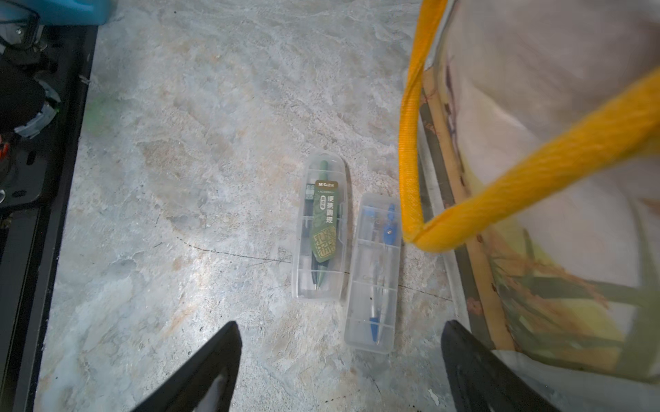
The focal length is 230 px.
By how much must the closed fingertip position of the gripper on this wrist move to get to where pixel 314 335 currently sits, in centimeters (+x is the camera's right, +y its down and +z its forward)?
(-1.9, 5.4, 10.2)

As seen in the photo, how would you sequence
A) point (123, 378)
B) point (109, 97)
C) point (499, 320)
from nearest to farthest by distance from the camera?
point (123, 378), point (499, 320), point (109, 97)

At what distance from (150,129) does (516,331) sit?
15.31 inches

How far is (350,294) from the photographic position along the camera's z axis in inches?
7.95

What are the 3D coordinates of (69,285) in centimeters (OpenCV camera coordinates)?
(-22.3, 6.3, 19.4)

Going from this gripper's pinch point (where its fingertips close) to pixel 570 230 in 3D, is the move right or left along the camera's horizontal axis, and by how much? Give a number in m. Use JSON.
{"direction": "right", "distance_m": 0.106}

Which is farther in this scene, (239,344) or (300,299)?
(300,299)

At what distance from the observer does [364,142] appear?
0.274 meters

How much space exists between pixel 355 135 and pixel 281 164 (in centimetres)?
9.4

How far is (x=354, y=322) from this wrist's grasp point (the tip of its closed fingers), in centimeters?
11.1

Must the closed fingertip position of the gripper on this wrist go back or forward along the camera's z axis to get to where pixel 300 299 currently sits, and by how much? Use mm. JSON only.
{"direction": "forward", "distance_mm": 100}

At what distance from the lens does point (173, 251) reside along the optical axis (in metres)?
0.211

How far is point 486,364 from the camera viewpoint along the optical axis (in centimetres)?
7.1

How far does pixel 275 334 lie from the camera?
0.194 metres

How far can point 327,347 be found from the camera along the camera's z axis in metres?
0.194

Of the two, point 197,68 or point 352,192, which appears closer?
point 352,192

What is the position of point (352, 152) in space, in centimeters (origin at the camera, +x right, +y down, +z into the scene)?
(1.9, -5.6, 26.8)

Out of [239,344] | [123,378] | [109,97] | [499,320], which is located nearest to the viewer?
[239,344]

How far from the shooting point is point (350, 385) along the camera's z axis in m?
0.186

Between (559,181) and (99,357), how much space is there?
0.296m

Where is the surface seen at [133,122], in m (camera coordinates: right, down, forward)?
(-0.223, -0.084, 0.254)

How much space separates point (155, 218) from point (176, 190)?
0.102ft

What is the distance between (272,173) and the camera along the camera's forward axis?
24.9cm

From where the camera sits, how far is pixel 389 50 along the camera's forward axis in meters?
0.331

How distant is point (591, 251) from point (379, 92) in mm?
260

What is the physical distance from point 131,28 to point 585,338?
523 mm

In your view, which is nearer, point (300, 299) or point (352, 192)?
point (300, 299)
